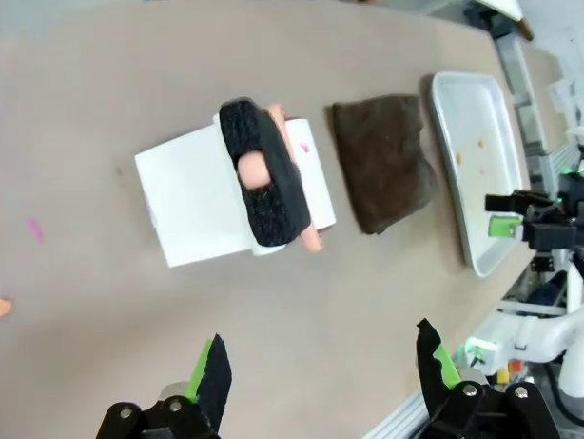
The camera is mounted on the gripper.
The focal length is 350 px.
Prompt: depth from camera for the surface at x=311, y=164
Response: Around 304 mm

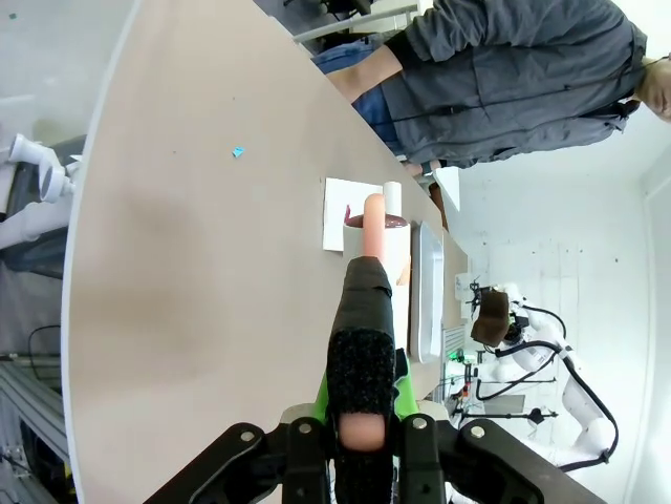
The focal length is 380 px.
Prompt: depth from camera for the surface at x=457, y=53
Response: Around 626 mm

